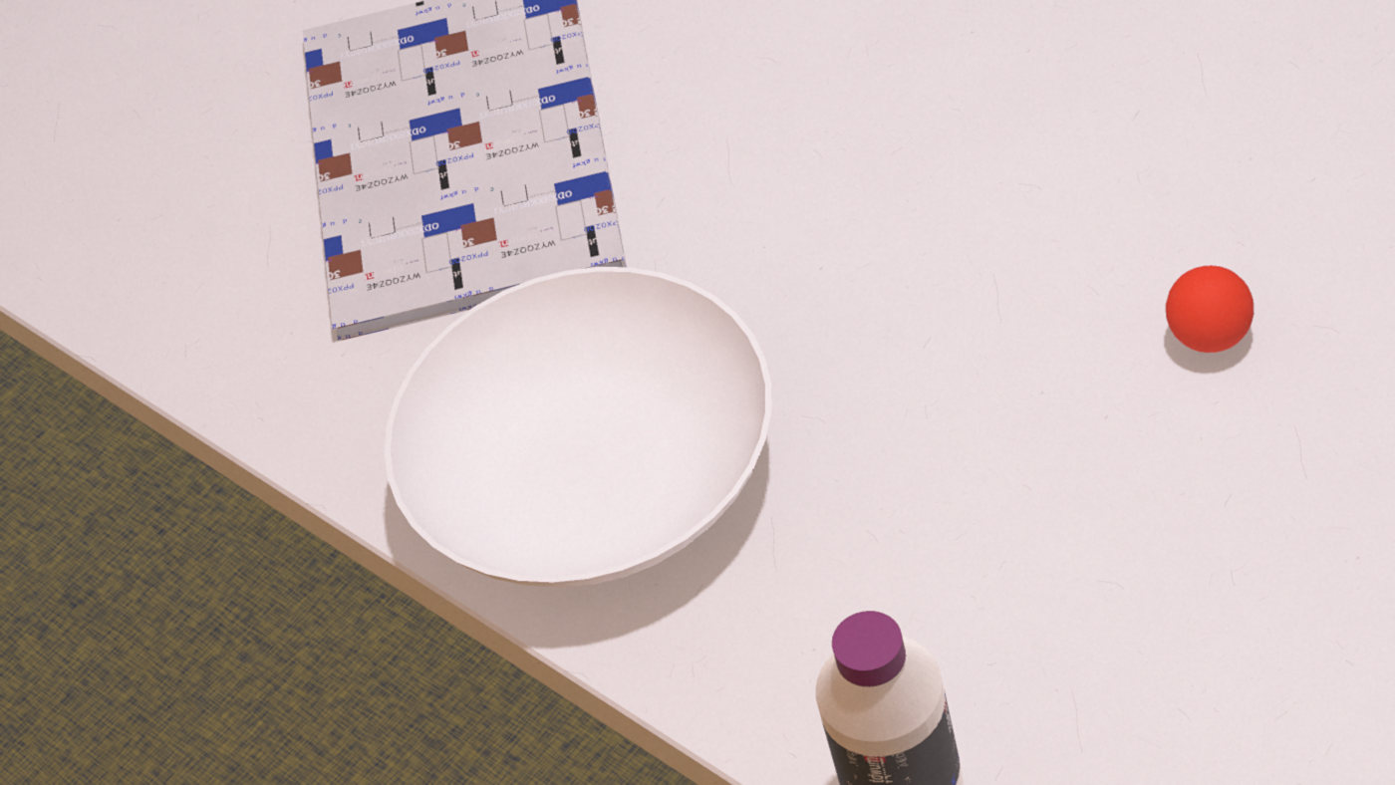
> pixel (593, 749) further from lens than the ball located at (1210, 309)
Yes
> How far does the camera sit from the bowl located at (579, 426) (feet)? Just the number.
5.0
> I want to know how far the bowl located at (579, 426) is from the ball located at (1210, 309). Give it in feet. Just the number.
1.0
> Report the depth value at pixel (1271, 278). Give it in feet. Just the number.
4.9
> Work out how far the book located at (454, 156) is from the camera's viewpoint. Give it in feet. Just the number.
5.4
